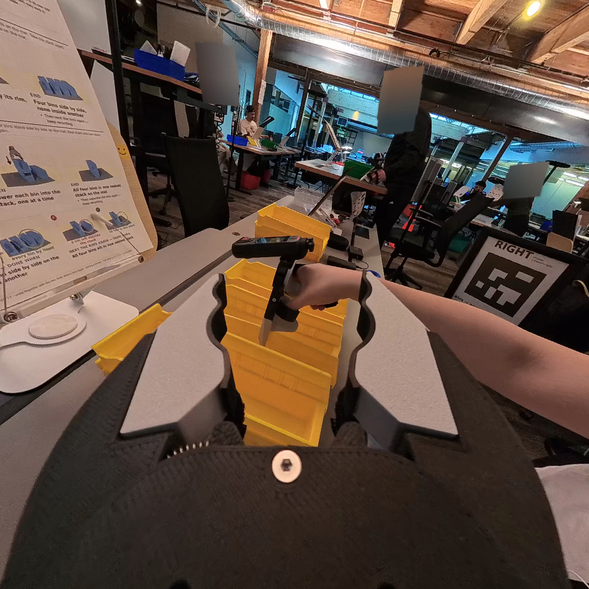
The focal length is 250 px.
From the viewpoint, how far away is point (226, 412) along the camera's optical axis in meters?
0.08

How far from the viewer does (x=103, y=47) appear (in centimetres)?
392.9

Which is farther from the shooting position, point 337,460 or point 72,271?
point 72,271

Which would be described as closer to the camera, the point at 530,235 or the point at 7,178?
the point at 7,178

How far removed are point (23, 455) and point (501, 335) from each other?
610mm

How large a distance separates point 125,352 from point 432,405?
1.234ft

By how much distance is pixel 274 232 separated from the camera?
986 millimetres

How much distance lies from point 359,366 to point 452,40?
703.8 cm

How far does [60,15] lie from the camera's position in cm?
33.2

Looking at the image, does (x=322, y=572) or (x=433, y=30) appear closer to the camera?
(x=322, y=572)

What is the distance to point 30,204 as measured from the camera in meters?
0.30

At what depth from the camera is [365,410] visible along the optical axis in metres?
0.07

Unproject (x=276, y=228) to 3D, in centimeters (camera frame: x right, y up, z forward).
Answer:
(-7.2, 26.2, 97.4)

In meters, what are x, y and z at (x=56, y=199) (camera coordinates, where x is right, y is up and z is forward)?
(-0.317, 0.126, 0.330)

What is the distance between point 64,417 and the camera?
1.089 feet

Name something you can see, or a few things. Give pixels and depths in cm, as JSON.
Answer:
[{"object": "grey table", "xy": [178, 255], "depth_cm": 76.0}, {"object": "white stand", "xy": [54, 334], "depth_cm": 41.5}, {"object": "instruction sheet", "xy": [57, 159], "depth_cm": 32.8}]

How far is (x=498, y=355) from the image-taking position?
33.0 centimetres

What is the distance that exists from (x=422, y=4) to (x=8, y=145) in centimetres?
667.7
